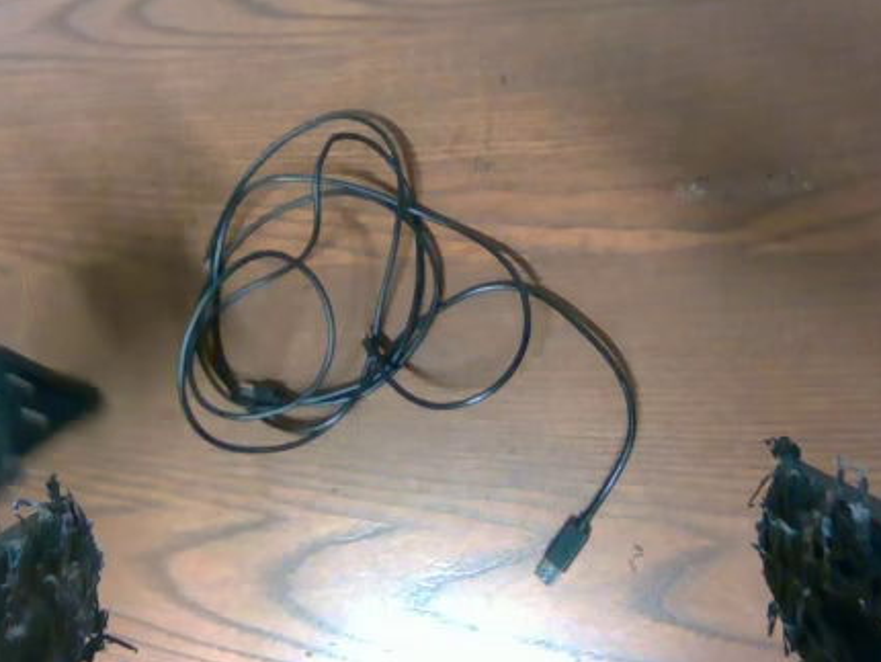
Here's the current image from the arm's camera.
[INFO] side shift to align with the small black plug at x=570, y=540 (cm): right by 9.7
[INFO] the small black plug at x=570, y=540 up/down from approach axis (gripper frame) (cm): down by 23.0
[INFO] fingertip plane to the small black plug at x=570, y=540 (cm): 23.2
